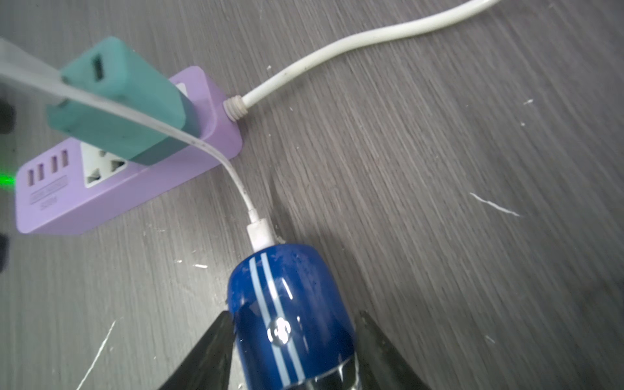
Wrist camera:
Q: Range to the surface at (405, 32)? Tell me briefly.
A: Approximately 136 millimeters.
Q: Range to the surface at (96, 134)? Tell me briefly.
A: Approximately 97 millimeters.
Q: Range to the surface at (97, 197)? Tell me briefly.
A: Approximately 134 millimeters.
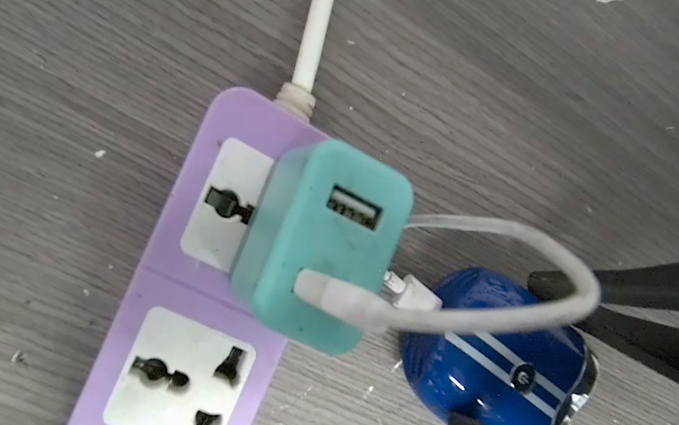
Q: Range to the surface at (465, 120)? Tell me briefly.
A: Approximately 203 millimeters.
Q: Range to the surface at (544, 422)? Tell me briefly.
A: Approximately 167 millimeters.
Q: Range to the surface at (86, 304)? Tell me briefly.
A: Approximately 151 millimeters.
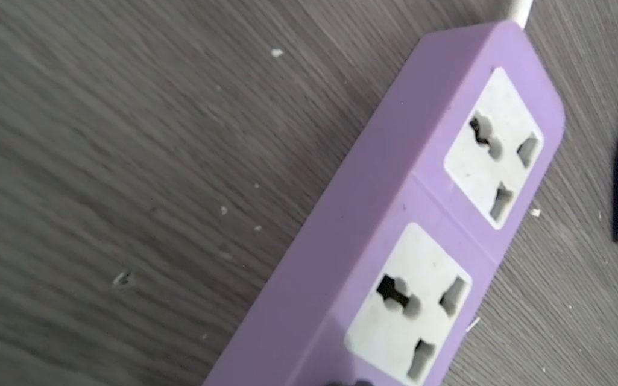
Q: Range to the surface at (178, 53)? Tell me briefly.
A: Approximately 96 millimeters.
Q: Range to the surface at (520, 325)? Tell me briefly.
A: Approximately 183 millimeters.
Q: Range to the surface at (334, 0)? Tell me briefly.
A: Approximately 113 millimeters.
